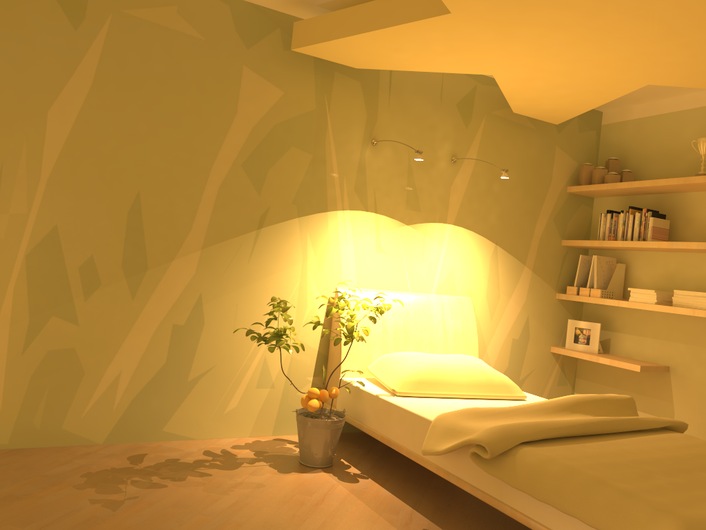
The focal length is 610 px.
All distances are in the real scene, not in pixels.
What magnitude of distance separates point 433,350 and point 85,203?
2157 millimetres

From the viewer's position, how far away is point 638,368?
393 cm

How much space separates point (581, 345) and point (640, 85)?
1.91 meters

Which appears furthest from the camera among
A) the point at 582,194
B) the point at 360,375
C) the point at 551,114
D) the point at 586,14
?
the point at 582,194

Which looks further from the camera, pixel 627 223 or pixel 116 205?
pixel 627 223

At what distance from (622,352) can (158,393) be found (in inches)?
125

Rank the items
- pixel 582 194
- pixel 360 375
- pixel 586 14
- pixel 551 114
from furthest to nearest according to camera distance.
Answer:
pixel 582 194, pixel 551 114, pixel 360 375, pixel 586 14

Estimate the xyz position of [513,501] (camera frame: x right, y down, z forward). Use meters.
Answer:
(0.59, 0.86, 2.23)

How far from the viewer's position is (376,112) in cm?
376

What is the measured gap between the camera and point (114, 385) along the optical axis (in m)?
3.10

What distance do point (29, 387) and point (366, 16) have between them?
7.88 feet

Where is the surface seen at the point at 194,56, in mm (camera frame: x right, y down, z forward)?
(-832, -1093, 3215)

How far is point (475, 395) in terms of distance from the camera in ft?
10.6

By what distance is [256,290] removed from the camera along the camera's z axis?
344cm

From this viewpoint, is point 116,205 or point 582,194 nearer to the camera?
point 116,205

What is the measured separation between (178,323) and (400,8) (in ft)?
6.33

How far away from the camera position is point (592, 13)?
2.51 m

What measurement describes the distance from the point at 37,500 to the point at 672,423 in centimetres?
272

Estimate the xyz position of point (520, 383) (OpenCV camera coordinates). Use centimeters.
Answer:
(122, 86, 444)

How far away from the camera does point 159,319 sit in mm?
3193

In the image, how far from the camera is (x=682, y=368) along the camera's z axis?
3.98 m

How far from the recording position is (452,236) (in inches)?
161

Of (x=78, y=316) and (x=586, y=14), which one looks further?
(x=78, y=316)
